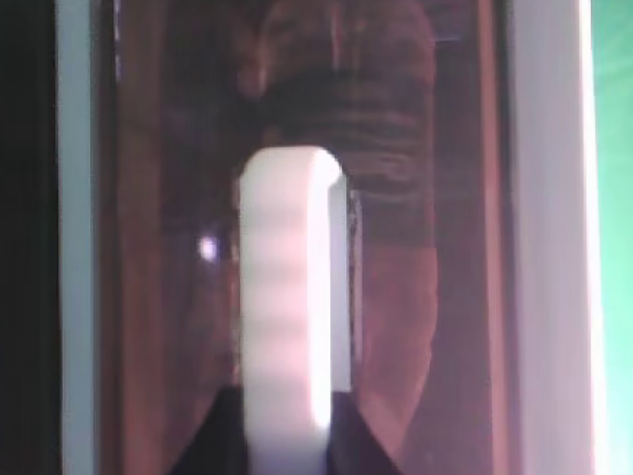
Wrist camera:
Question: Does the spot at (278, 398) sit beyond the 20 centimeters mark from the camera?
(A) No
(B) Yes
Answer: A

Question: Does the spot at (232, 456) or the spot at (619, 85) sit farther from the camera?
(A) the spot at (619, 85)
(B) the spot at (232, 456)
Answer: A

Question: Give the depth of the spot at (253, 408) relative to the camera.
(A) 2 centimeters
(B) 10 centimeters
(C) 5 centimeters
Answer: B

Question: Estimate depth: the spot at (632, 155).
(A) 33 centimeters
(B) 21 centimeters
Answer: A

Question: is the spot at (211, 414) further away than 8 centimeters from cam
(A) No
(B) Yes
Answer: B

Question: I'd like the distance from the camera to the spot at (365, 465).
(A) 9 centimeters
(B) 5 centimeters
(C) 2 centimeters
Answer: A

